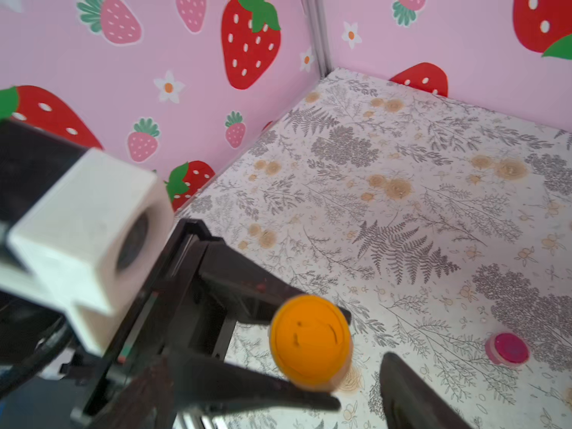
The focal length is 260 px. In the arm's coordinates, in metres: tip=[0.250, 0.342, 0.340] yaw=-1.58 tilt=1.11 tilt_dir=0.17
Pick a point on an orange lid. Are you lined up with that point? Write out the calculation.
Orange lid: pixel (311, 343)
Going straight down, the gripper lands at: (277, 372)
Error right in the image ≈ 0.014 m
Error up in the image ≈ 0.008 m
Image right, in the arm's axes = (cos(yaw), sin(yaw)) = (cos(-1.58), sin(-1.58)) = (-0.009, -1.000)
Image up, in the arm's axes = (-sin(yaw), cos(yaw)) = (1.000, -0.009)
Move = error right × image right + error up × image up = 0.014 × (-0.009, -1.000) + 0.008 × (1.000, -0.009) = (0.008, -0.014) m
New position = tip + move = (0.250, 0.342) + (0.008, -0.014) = (0.258, 0.328) m
Length of the move = √(0.008² + (-0.014)²) = 0.016 m
Lined up (within 0.02 m)? 0.016 < 0.02, so yes
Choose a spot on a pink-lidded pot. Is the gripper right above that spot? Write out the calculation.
Pink-lidded pot: pixel (509, 349)
Going straight down, the gripper lands at: (277, 372)
Error right in the image ≈ 0.185 m
Error up in the image ≈ 0.050 m
Image right, in the arm's axes = (cos(yaw), sin(yaw)) = (cos(-1.58), sin(-1.58)) = (-0.009, -1.000)
Image up, in the arm's axes = (-sin(yaw), cos(yaw)) = (1.000, -0.009)
Move = error right × image right + error up × image up = 0.185 × (-0.009, -1.000) + 0.050 × (1.000, -0.009) = (0.048, -0.185) m
New position = tip + move = (0.250, 0.342) + (0.048, -0.185) = (0.298, 0.157) m
Length of the move = √(0.048² + (-0.185)²) = 0.191 m
Lined up (within 0.02 m)? 0.191 ≥ 0.02, so no
